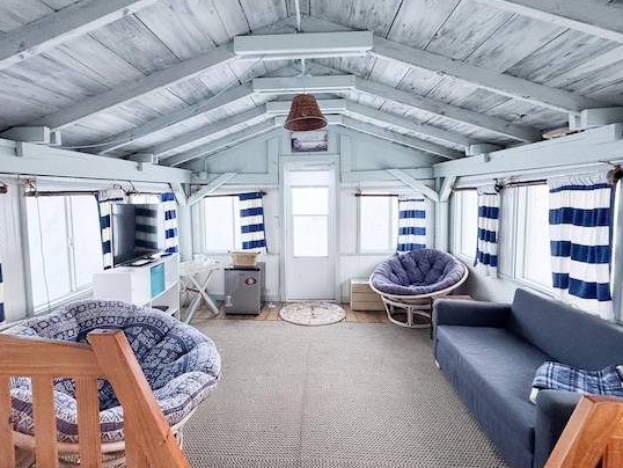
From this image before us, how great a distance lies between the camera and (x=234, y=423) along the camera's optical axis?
2.55 meters

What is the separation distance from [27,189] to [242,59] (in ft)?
6.64

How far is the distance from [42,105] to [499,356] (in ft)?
12.2

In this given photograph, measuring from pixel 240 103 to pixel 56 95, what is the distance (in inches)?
72.5

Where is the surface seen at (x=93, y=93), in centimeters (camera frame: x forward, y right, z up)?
(222, -148, 96)

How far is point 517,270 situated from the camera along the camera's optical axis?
3716mm

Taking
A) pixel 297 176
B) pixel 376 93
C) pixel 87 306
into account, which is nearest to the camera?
pixel 87 306

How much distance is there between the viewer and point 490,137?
3570mm

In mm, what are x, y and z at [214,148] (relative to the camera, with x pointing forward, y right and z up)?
(4782, -1390, 1229)

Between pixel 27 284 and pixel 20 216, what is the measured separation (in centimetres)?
55

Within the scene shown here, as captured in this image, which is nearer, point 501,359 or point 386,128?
point 501,359

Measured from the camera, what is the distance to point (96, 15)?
4.61 ft

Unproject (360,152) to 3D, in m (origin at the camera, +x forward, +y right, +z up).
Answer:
(5.26, 0.76, 1.28)

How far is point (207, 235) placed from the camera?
557 centimetres

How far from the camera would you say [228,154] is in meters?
5.33

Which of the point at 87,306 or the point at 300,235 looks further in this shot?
the point at 300,235

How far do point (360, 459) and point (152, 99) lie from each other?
9.89ft

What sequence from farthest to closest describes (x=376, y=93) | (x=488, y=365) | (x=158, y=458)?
(x=376, y=93), (x=488, y=365), (x=158, y=458)

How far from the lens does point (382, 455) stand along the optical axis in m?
2.25

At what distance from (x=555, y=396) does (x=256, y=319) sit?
11.9ft

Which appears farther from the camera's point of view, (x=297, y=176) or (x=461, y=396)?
(x=297, y=176)

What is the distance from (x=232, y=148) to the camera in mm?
5315

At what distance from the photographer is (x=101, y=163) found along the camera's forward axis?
10.6 ft
